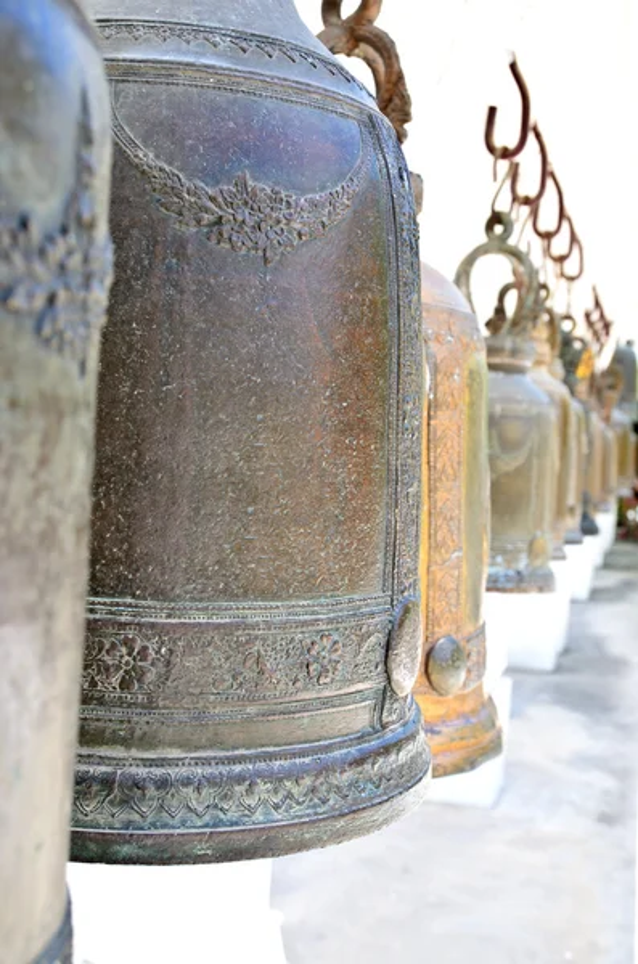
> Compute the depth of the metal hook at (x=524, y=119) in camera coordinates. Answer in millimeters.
I'd estimate 3186mm.
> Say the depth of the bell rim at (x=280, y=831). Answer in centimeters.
184.5cm.
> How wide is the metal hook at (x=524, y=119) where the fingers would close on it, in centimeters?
It's about 7.2cm across.
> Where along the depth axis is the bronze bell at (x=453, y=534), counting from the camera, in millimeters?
Roughly 2582mm.
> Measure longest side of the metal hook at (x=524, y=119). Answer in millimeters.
Estimated 179mm.
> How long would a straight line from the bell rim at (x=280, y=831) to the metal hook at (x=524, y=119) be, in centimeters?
Around 170.2cm.
